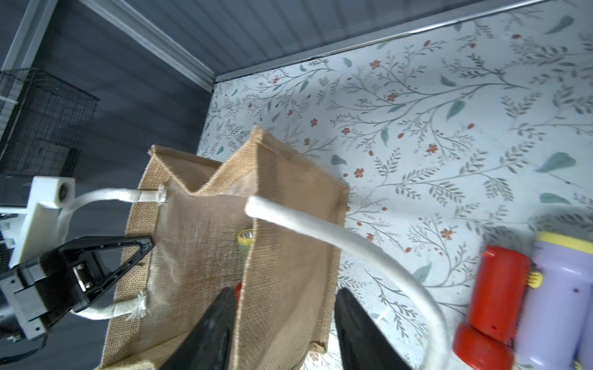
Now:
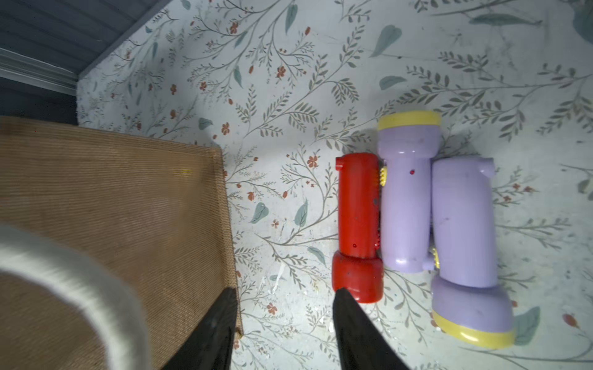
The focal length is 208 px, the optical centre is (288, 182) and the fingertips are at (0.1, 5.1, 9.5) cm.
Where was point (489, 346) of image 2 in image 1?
out of view
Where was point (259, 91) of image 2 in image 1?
[404, 156]
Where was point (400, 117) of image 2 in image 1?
[569, 240]
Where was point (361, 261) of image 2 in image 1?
[497, 344]
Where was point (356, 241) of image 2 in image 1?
[496, 324]
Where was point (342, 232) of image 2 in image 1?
[475, 309]
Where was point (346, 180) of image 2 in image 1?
[494, 268]
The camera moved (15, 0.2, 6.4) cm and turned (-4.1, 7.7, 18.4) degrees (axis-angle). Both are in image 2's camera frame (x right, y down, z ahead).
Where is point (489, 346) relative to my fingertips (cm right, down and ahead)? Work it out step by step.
In image 1: out of view, so can't triangulate
Depth: about 13.5 cm
Right of the camera: about 13.2 cm
Down from the camera: about 10.0 cm
Offset = (right, down, depth) - fingertips = (13.2, 10.0, 13.5) - (0.1, 5.1, 9.5) = (13.1, 4.9, 4.0) cm
Between the fingers? no
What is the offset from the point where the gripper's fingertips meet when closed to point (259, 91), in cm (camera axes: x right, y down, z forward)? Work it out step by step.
In image 1: (404, 156)
Lens distortion: small
Without the rotation = (404, 156) rotated by (4.1, -7.7, -18.4) degrees = (356, 113)
Parallax in x = 356 - 259 = 97 px
Pixels from centre = 356 - 288 = 68 px
Depth = (focal length * move right - pixels from centre * move ahead) / parallax = (208 * 15 - 68 * 6.4) / 97 = (3120 - 435.2) / 97 = 2684.8 / 97 = 27.7 cm
Right of the camera: about -3.8 cm
Down from the camera: about -11.2 cm
Offset = (right, down, depth) - fingertips = (-3.8, -11.2, 27.7) - (0.1, 5.1, 9.5) = (-3.9, -16.3, 18.2) cm
Between the fingers? no
